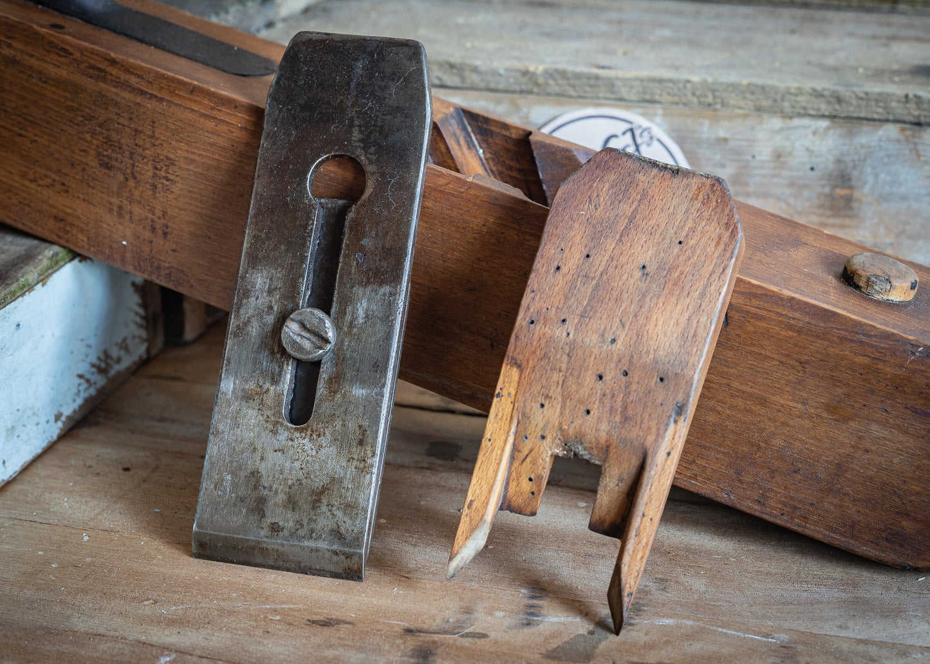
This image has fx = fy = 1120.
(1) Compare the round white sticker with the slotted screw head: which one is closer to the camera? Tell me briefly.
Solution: The slotted screw head is closest.
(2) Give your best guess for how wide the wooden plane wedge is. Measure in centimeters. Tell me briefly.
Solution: Somewhere near 6.2 cm.
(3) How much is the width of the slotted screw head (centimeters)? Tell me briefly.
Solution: Best guess: 1.8 cm.
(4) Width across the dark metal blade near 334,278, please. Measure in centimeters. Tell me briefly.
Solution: Around 5.9 cm across.
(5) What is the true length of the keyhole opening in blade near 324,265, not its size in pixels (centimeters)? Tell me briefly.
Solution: Around 9.6 cm long.
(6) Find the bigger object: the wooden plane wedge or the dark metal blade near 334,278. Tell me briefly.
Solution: The dark metal blade is bigger.
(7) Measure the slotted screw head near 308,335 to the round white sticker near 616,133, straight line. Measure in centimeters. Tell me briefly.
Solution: Best guess: 23.2 cm.
